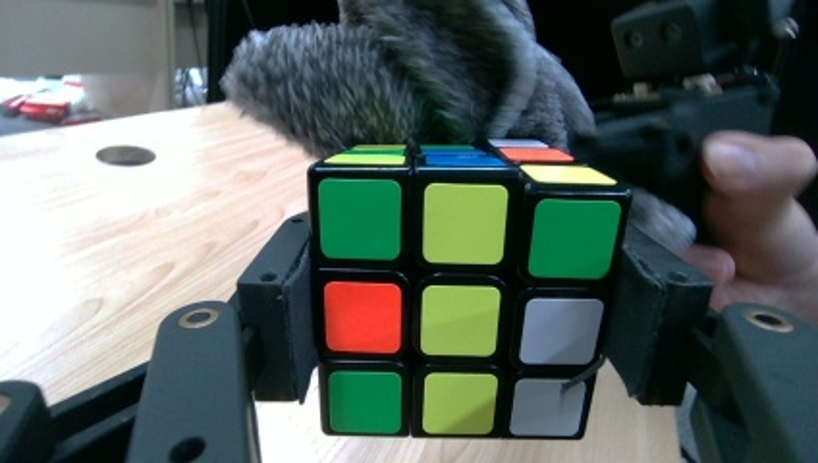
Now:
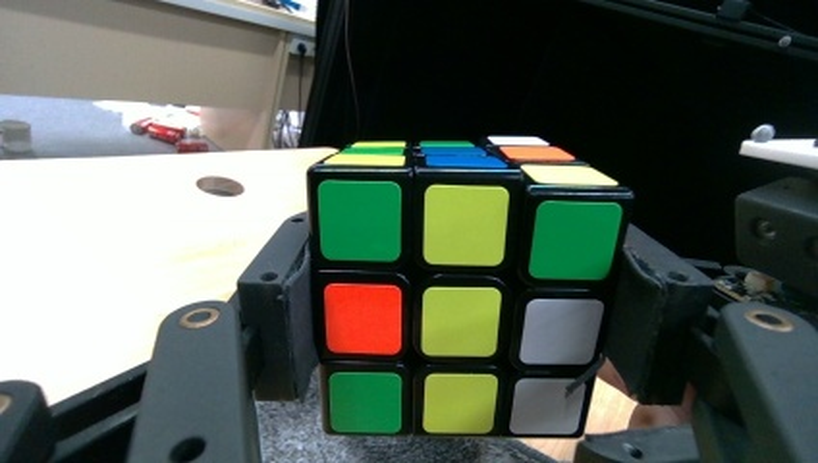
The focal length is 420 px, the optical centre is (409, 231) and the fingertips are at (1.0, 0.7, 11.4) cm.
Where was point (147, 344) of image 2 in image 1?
[85, 332]
